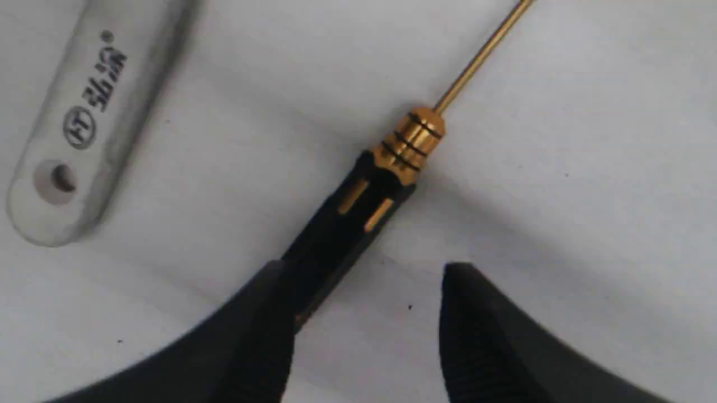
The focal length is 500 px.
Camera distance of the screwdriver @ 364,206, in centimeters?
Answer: about 14.0 cm
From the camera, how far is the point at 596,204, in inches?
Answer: about 5.8 in
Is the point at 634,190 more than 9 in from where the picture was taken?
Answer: no
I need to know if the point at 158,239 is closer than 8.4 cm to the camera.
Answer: no
